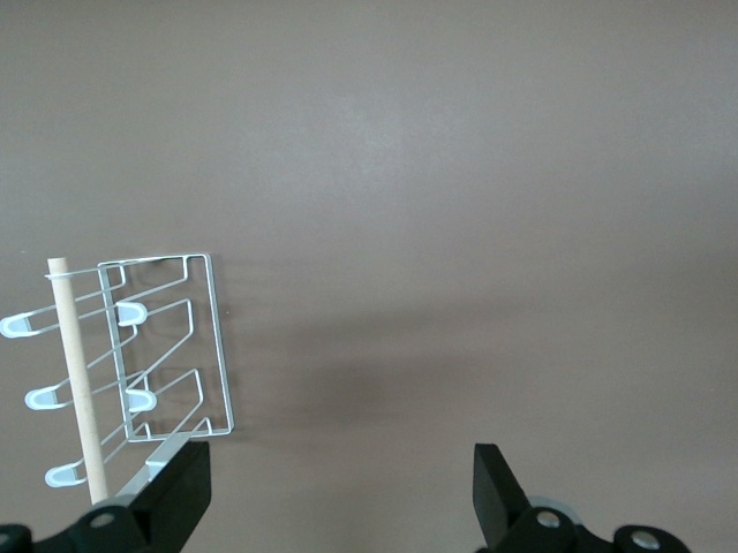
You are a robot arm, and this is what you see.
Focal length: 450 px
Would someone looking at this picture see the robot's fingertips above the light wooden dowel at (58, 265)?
no
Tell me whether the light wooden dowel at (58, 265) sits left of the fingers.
yes
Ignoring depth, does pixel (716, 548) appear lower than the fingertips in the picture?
yes
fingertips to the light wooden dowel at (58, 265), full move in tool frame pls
left 24.9 centimeters, up 5.8 centimeters, forward 20.6 centimeters
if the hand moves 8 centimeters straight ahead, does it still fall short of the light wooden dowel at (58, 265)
yes
